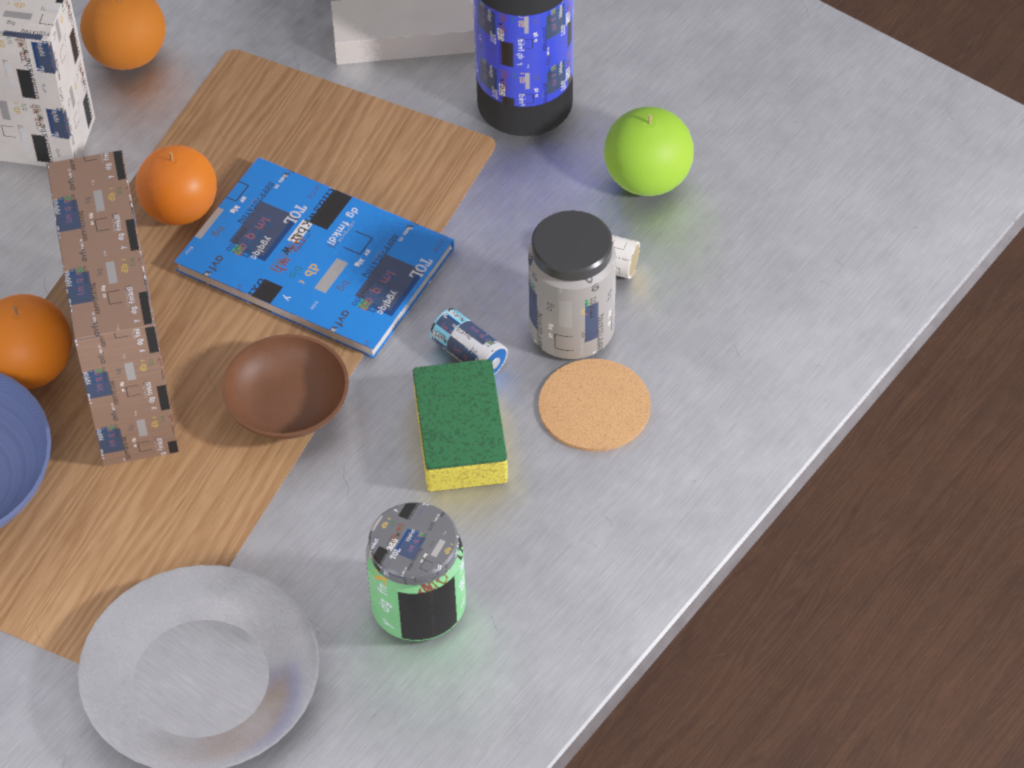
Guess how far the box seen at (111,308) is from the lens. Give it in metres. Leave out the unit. 2.19
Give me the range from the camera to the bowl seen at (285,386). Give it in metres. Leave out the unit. 2.35
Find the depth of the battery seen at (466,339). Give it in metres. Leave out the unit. 2.35
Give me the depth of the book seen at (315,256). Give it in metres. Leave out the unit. 2.43
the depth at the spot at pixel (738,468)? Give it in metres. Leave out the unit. 2.30
